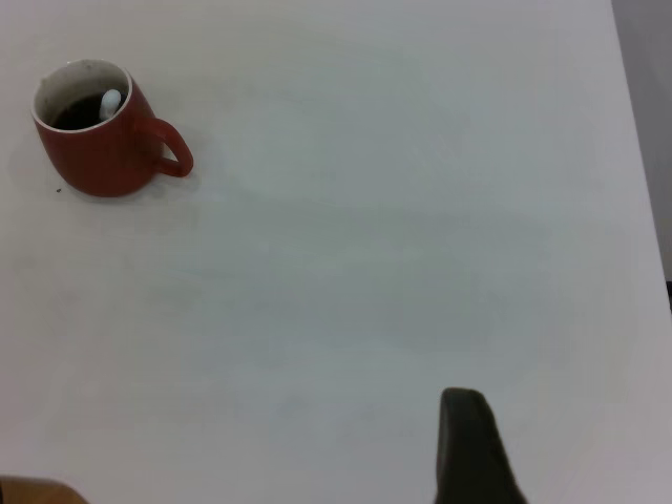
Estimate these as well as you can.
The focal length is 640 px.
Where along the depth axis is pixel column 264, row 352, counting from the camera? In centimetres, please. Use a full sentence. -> From the lens, pixel column 264, row 352 is about 50 cm away.
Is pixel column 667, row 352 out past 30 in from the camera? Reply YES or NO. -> NO.
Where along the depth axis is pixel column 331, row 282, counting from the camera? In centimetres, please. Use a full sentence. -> Along the camera's viewing axis, pixel column 331, row 282 is 53 cm out.
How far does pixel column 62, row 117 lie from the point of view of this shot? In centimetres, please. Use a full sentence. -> Seen from the camera, pixel column 62, row 117 lies at a depth of 54 cm.
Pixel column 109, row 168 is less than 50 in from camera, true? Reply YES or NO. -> YES.
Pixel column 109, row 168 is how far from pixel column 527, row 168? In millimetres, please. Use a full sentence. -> The estimated distance from pixel column 109, row 168 to pixel column 527, row 168 is 365 mm.
